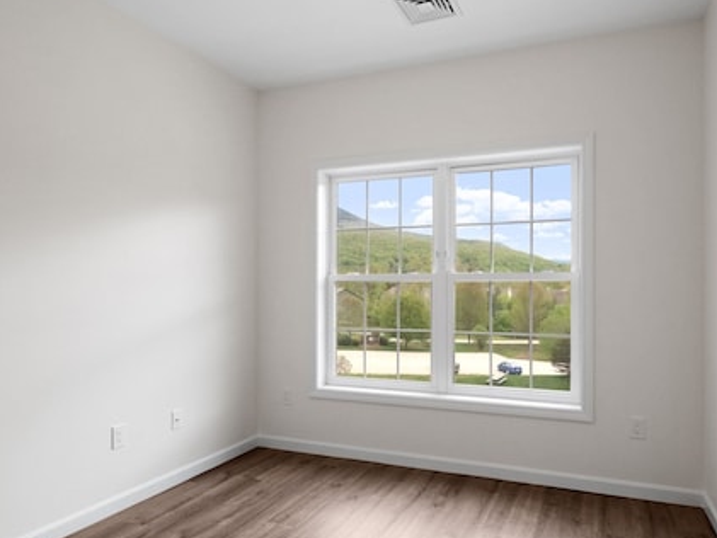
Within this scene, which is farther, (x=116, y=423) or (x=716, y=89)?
(x=116, y=423)

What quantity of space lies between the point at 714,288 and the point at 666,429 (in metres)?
0.85

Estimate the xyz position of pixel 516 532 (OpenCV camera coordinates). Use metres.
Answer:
(0.79, 1.30, 2.42)

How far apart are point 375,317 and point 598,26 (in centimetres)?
230

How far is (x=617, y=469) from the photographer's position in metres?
2.80

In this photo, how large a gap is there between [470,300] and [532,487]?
122 centimetres

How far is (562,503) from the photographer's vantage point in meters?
2.72

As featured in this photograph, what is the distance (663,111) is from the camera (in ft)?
9.06

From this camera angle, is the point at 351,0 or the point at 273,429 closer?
the point at 351,0

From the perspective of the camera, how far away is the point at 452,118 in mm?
3332

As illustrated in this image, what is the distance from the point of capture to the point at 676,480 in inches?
105

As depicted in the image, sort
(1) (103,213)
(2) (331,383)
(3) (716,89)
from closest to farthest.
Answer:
1. (3) (716,89)
2. (1) (103,213)
3. (2) (331,383)

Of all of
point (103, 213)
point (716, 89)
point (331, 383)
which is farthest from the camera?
point (331, 383)

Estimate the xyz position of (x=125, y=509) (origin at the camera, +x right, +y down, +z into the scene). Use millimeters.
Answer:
(-1253, 1314, 2880)

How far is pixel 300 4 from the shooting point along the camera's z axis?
111 inches

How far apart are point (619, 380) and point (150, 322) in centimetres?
274

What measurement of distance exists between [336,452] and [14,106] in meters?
2.70

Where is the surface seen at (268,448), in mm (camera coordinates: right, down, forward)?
(-659, 1348, 3873)

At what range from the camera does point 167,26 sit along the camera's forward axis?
10.3ft

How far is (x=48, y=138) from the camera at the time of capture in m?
2.60

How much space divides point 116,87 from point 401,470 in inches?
111

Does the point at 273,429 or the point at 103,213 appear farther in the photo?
the point at 273,429

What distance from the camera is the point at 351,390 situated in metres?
3.62
